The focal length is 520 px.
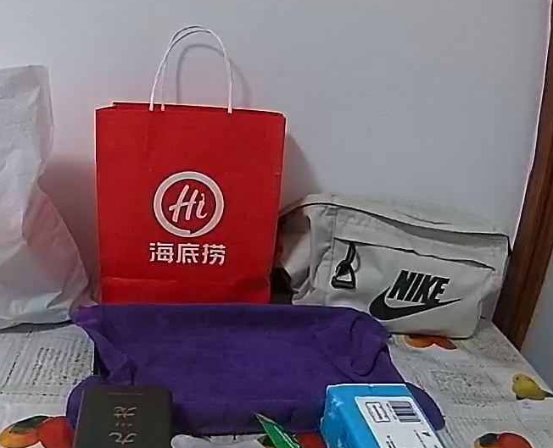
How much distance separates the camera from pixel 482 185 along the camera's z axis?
2.859 feet

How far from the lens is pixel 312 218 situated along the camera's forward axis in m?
0.703

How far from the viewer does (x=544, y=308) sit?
87.2 cm

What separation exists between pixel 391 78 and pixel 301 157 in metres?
0.193

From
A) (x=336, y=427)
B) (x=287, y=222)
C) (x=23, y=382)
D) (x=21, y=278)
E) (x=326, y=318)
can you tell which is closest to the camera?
(x=336, y=427)

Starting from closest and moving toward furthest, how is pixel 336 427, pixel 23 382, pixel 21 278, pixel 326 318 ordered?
pixel 336 427
pixel 23 382
pixel 21 278
pixel 326 318

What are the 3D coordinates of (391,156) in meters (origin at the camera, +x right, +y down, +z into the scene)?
(0.182, -0.115, 0.820)

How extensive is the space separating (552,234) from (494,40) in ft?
1.144

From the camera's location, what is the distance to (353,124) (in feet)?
2.598

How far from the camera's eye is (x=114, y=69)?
69.0 cm

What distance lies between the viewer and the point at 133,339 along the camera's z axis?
23.40 inches

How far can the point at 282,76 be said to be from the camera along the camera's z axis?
0.748 meters

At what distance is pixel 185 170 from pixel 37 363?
28.8cm

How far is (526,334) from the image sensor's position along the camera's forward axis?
35.92 inches

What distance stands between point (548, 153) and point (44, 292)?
830 millimetres

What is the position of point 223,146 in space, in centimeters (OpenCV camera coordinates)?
(-6.1, -9.5, 63.1)

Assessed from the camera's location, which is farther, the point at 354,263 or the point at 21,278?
the point at 354,263

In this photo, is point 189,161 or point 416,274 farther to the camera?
point 416,274

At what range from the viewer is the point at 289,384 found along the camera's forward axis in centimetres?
55.7

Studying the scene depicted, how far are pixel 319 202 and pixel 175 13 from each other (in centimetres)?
33.2

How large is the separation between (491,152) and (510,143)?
0.046 m

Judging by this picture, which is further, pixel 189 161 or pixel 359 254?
pixel 359 254

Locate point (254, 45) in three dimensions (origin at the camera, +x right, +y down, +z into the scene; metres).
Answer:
(-0.022, -0.262, 0.727)
